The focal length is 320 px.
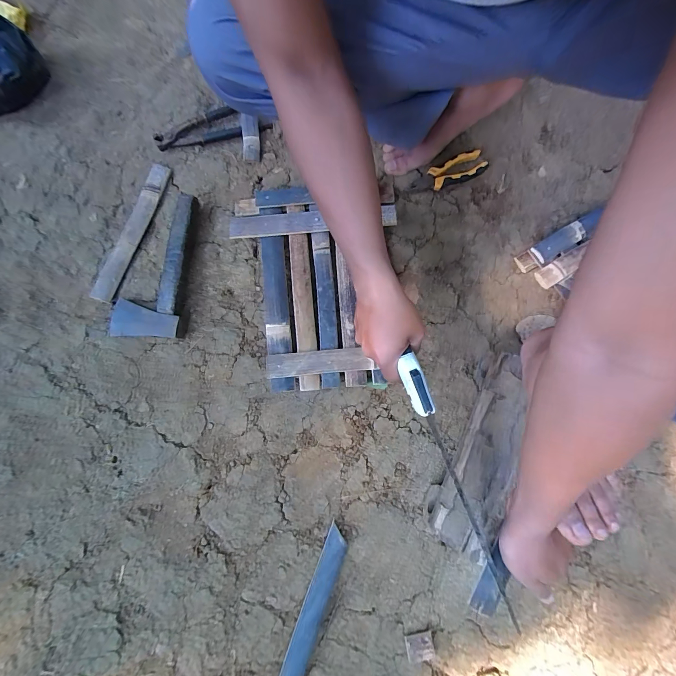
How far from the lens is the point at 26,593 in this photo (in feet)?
1.67

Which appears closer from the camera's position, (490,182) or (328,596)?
(328,596)

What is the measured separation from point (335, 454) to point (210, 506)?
0.709ft

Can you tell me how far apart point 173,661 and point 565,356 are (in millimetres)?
673

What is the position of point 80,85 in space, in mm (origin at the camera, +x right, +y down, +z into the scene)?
(-514, -504, 647)

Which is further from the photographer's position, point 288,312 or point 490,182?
point 490,182

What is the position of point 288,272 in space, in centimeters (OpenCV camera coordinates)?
(-8.8, -11.5, 56.9)

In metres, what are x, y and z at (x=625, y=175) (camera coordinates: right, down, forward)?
(0.147, -0.083, 0.165)

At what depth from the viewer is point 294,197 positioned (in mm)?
555

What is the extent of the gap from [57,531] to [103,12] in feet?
3.44

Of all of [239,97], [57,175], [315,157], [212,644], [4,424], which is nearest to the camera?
[315,157]

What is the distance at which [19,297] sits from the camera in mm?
573

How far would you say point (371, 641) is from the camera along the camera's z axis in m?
0.50

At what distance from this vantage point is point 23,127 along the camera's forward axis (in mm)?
640

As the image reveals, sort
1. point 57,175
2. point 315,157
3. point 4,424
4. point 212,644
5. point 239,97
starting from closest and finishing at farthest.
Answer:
1. point 315,157
2. point 239,97
3. point 212,644
4. point 4,424
5. point 57,175

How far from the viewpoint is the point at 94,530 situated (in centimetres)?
52.1

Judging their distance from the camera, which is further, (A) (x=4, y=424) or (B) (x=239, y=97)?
(A) (x=4, y=424)

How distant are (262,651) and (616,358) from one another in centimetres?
62.4

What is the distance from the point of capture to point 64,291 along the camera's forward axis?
579mm

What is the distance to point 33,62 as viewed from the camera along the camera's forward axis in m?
0.62

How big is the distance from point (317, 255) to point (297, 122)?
0.24 meters

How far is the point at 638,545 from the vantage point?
524 millimetres

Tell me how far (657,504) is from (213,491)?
2.394 ft
